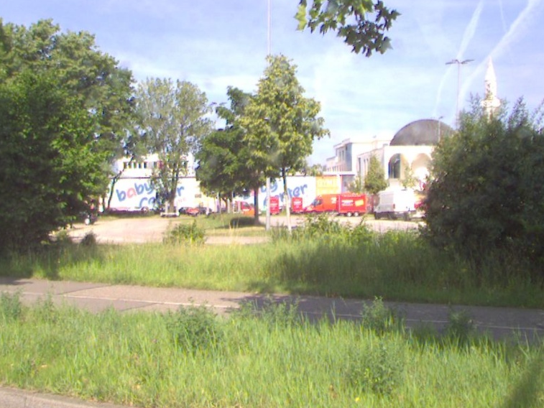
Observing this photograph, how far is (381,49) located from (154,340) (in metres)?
3.74

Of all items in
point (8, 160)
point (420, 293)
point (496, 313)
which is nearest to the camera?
point (496, 313)

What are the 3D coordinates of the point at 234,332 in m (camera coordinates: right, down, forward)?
(-0.39, 1.24, 7.09)

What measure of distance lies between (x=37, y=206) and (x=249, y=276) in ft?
22.2

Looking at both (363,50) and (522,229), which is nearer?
(363,50)

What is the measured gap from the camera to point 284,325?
7.41 meters

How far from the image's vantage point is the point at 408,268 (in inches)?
538

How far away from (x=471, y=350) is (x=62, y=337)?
4238 mm

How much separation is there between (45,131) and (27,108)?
0.81 m

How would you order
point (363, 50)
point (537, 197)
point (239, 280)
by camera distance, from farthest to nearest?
point (239, 280) → point (537, 197) → point (363, 50)

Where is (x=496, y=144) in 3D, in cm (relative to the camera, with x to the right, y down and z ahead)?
(410, -106, 1344)

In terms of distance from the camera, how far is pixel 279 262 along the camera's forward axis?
48.4ft

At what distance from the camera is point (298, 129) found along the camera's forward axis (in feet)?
75.9

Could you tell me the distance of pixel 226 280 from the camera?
14.5 metres

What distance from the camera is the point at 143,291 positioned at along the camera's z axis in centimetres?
1378

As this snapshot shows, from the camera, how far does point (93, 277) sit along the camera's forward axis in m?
15.6

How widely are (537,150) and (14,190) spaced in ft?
42.4

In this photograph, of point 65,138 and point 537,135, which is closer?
point 537,135

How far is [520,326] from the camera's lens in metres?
9.86

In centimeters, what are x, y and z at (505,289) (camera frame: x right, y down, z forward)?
(406, 145, 1273)

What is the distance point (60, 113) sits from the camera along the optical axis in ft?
62.9

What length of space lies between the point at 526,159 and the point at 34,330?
9008 millimetres

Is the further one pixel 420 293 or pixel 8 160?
pixel 8 160
